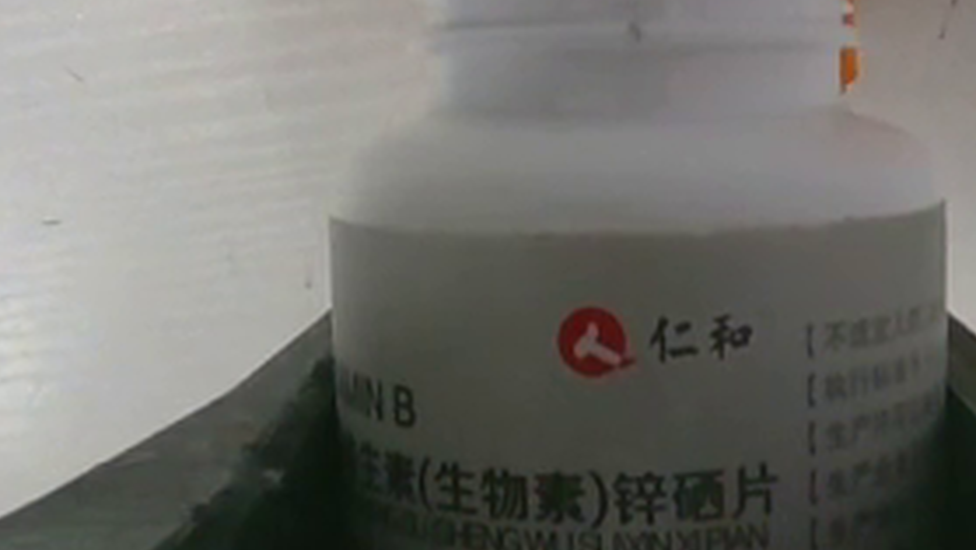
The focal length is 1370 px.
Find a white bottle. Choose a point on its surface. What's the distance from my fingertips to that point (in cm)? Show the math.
Where the fingertips would meet: at (649, 312), depth ~ 14.9 cm
White bottle: at (638, 282), depth ~ 9.0 cm
Forward = object depth - fingertip depth = 9.0 - 14.9 = -5.9 cm
Right of the fingertips ~ 0.0 cm
Down from the fingertips ~ -0.9 cm
Total distance = sqrt(forward**2 + right**2 + down**2) = sqrt((-5.9)**2 + 0.0**2 + (-0.9)**2) = 6.0 cm
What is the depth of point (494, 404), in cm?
9.2
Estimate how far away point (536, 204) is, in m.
0.092
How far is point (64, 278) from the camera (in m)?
0.204
